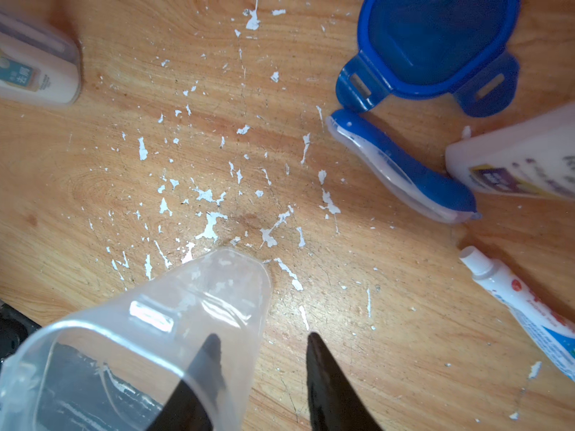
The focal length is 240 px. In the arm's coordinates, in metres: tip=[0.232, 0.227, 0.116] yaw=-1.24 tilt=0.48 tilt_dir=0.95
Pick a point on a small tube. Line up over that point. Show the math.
Small tube: at (539, 320)
Going straight down, the gripper lands at: (303, 268)
Error right in the image ≈ 0.137 m
Error up in the image ≈ -0.010 m
Image right, in the arm's axes = (cos(yaw), sin(yaw)) = (cos(-1.24), sin(-1.24)) = (0.325, -0.946)
Image up, in the arm's axes = (-sin(yaw), cos(yaw)) = (0.946, 0.325)
Move = error right × image right + error up × image up = 0.137 × (0.325, -0.946) + (-0.010) × (0.946, 0.325) = (0.035, -0.133) m
Target = tip + move = (0.232, 0.227) + (0.035, -0.133) = (0.267, 0.094) m
Length of the move = √(0.035² + (-0.133)²) = 0.138 m
Already lined up (within 0.02 m)? 0.138 ≥ 0.02, so no
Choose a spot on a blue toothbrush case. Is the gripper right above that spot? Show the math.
Blue toothbrush case: at (401, 172)
Going straight down, the gripper lands at: (303, 268)
Error right in the image ≈ 0.063 m
Error up in the image ≈ 0.069 m
Image right, in the arm's axes = (cos(yaw), sin(yaw)) = (cos(-1.24), sin(-1.24)) = (0.325, -0.946)
Image up, in the arm's axes = (-sin(yaw), cos(yaw)) = (0.946, 0.325)
Move = error right × image right + error up × image up = 0.063 × (0.325, -0.946) + 0.069 × (0.946, 0.325) = (0.086, -0.037) m
Target = tip + move = (0.232, 0.227) + (0.086, -0.037) = (0.318, 0.190) m
Length of the move = √(0.086² + (-0.037)²) = 0.094 m
Lined up (within 0.02 m)? 0.094 ≥ 0.02, so no
